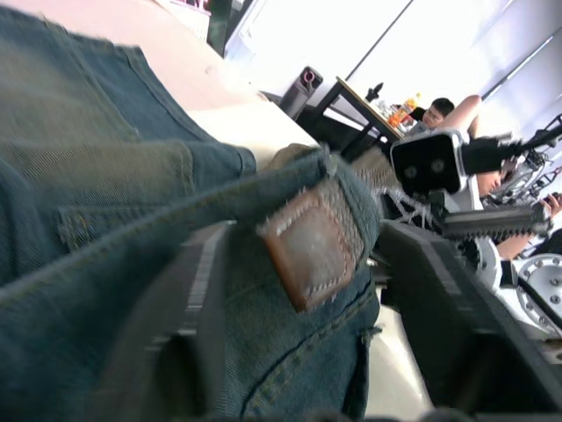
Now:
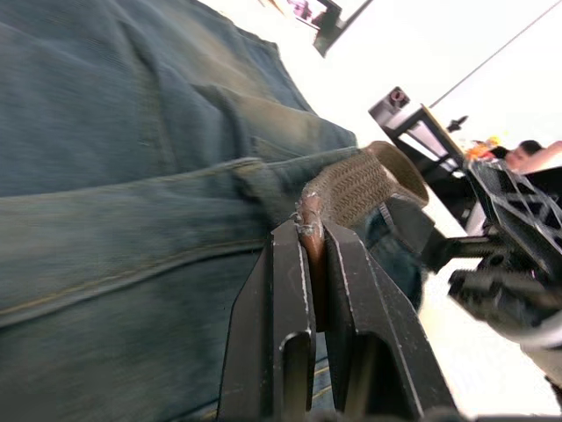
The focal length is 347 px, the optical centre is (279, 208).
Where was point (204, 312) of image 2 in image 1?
out of view
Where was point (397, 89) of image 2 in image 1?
[307, 69]
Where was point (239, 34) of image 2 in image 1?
[75, 43]
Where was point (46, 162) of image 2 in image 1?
out of view
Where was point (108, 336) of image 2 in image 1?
out of view
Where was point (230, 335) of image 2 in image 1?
on the gripper
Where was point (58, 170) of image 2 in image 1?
out of view
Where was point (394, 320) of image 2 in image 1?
on the gripper
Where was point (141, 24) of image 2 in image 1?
out of view
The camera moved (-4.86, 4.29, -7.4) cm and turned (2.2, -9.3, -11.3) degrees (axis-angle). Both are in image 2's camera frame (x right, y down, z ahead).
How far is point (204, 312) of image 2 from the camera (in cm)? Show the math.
Match in image 1: out of view, so can't triangulate
Estimated depth ≈ 12.8 cm
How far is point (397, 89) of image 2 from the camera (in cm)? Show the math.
Match in image 1: (307, 69)
Lens distortion: small
Without the rotation = (307, 69) rotated by (-2.2, 9.3, 11.3) degrees = (390, 94)
Parallax in x = 390 − 397 = -7 px, too small to triangulate
Estimated depth ≈ 104.0 cm
